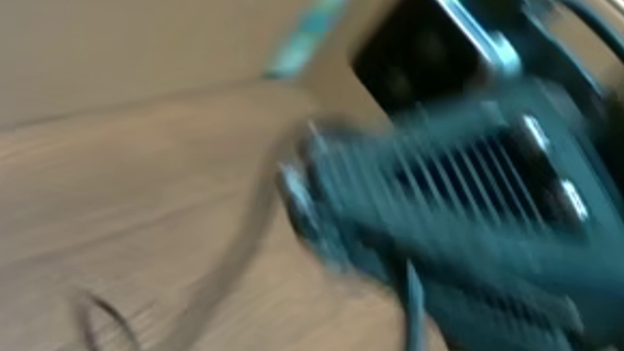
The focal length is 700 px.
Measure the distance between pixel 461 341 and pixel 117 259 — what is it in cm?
65.0

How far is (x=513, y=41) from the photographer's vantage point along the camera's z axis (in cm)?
21.5

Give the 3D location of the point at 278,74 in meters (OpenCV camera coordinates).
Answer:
(-0.050, -0.167, 1.186)

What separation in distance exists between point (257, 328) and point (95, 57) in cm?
35.3

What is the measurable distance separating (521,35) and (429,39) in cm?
3.0

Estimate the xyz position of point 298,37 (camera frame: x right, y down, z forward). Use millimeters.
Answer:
(-18, -217, 1126)

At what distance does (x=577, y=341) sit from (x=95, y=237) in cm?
67.3

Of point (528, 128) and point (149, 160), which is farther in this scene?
point (149, 160)

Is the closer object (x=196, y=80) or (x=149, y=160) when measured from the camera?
(x=149, y=160)

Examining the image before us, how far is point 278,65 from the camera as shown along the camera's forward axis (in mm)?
1164

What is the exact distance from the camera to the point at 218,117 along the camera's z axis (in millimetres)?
1025

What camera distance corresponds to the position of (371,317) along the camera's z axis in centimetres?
87.9

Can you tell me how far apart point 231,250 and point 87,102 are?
24.7 cm

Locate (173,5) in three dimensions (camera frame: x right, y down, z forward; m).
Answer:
(-0.157, -0.198, 0.855)

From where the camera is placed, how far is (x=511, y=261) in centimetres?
14.1

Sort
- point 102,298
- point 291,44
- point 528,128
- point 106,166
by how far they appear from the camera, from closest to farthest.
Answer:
point 528,128 → point 102,298 → point 106,166 → point 291,44

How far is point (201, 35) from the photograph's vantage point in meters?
0.940

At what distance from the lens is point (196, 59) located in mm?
980

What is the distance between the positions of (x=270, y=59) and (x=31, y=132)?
0.400 meters

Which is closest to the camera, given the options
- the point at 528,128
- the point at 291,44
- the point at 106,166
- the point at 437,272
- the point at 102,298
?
the point at 437,272

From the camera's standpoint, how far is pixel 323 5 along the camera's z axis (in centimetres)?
111.4

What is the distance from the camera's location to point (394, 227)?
139 millimetres

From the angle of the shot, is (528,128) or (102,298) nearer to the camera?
(528,128)
